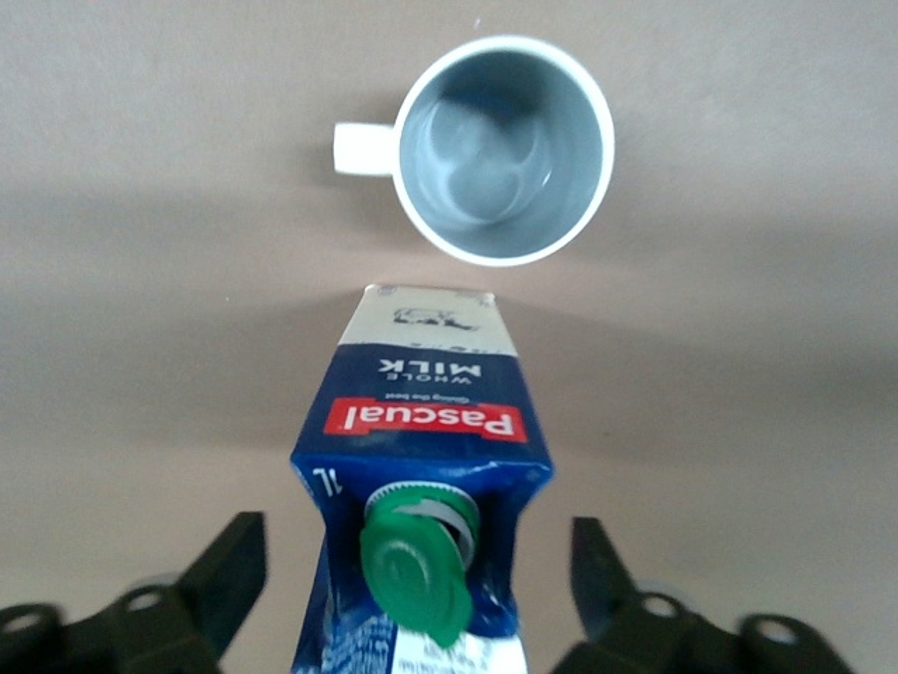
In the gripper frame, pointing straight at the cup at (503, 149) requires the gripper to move up.
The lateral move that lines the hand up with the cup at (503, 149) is 0.037 m to the right.
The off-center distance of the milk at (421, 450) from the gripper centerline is 0.002 m to the right.
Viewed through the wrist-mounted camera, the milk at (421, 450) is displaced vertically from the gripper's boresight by 0.035 m up.
